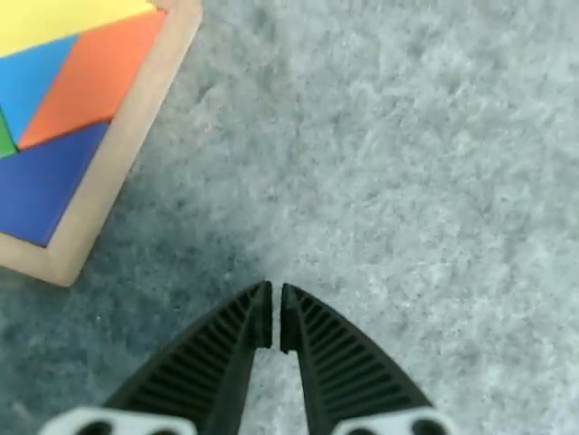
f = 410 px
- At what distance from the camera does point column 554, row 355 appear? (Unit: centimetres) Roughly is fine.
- Approximately 15 centimetres.
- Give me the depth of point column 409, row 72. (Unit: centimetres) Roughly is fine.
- Approximately 17 centimetres.
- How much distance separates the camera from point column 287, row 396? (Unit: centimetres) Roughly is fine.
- Approximately 14 centimetres.
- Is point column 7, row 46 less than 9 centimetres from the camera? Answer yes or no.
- No.
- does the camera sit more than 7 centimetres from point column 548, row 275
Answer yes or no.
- Yes.
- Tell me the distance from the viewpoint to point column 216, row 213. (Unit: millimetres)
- Approximately 151 millimetres.
